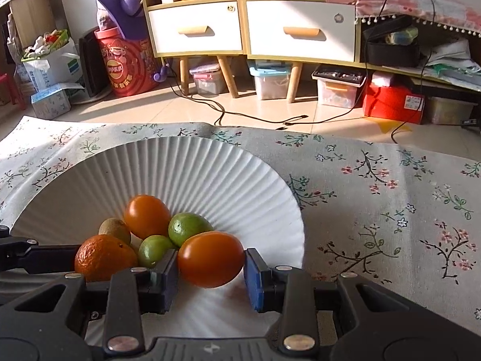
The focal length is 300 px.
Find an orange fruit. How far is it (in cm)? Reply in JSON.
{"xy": [211, 257], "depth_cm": 13.7}
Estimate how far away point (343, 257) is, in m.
0.182
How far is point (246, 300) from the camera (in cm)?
14.7
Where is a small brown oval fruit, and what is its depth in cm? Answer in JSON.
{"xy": [118, 226], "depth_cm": 20.0}
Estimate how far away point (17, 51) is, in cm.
130.1
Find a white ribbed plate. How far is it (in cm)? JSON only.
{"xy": [211, 179], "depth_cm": 22.7}
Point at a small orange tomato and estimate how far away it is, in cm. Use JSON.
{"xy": [147, 215], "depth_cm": 20.1}
